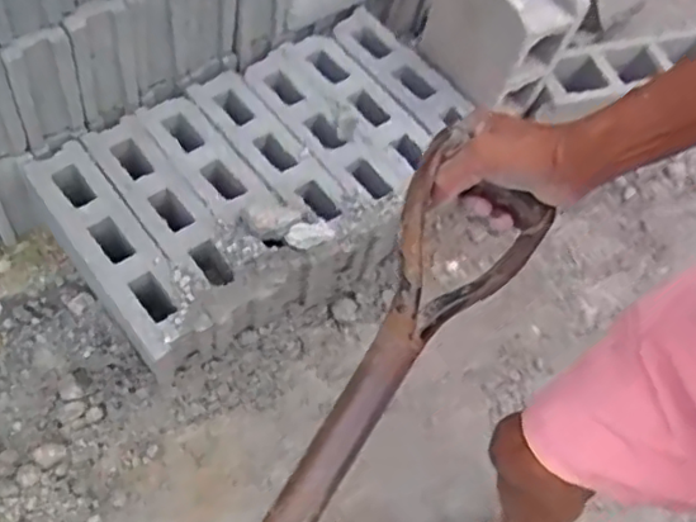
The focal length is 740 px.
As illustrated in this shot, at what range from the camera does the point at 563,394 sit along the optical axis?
2.091ft

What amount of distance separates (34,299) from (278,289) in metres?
0.446

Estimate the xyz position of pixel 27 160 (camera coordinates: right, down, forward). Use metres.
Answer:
(-0.515, -0.162, 1.136)

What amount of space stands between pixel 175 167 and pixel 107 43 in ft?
0.705

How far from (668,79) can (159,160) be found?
2.713 feet

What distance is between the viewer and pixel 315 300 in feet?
4.095

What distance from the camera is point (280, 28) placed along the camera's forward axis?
4.338ft

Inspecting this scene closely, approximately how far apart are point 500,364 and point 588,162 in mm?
790

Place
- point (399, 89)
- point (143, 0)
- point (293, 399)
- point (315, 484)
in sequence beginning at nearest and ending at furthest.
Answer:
point (315, 484) → point (143, 0) → point (293, 399) → point (399, 89)

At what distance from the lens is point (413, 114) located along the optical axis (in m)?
1.298

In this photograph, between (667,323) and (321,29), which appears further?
(321,29)

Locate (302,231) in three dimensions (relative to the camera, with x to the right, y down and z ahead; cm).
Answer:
(-6.9, -4.5, 109.8)

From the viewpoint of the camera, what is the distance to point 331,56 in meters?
1.356

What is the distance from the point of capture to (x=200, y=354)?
1114mm

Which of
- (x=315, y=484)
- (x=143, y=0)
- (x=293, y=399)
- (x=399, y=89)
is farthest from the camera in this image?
(x=399, y=89)

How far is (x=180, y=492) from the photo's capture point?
3.569 feet

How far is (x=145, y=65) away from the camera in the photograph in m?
1.175

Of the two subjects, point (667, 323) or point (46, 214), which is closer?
point (667, 323)

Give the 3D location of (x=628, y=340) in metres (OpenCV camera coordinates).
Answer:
(0.221, 0.063, 0.613)

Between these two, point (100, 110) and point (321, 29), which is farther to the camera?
point (321, 29)

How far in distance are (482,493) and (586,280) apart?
1.595 ft

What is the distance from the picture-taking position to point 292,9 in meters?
1.305

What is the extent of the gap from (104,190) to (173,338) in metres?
0.287
